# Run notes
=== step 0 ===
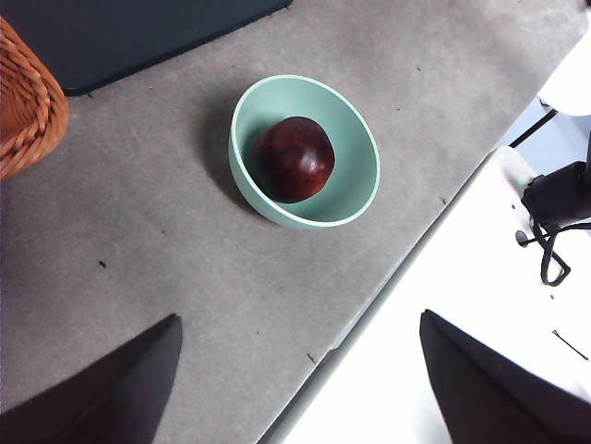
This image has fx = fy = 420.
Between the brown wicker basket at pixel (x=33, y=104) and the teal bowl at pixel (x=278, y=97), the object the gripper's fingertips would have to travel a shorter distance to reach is the brown wicker basket.
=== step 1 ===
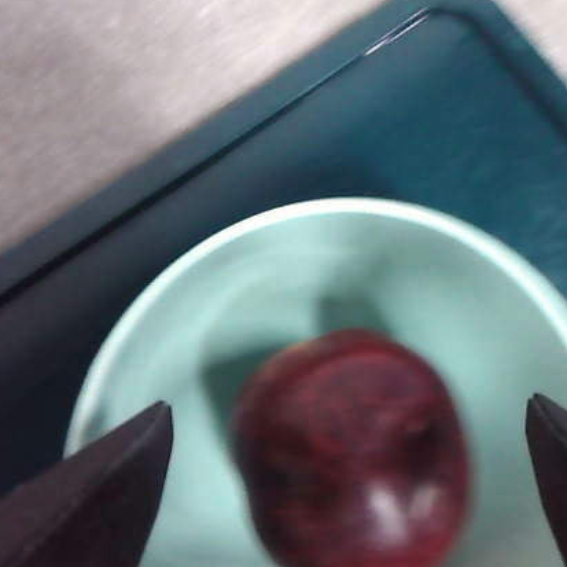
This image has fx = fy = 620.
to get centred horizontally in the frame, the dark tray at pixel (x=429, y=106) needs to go left.
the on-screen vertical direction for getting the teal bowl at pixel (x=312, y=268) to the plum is down
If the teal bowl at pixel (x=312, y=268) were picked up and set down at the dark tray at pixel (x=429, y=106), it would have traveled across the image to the right.
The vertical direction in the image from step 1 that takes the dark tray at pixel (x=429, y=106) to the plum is down.
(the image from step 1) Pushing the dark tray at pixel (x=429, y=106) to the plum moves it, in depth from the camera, closer
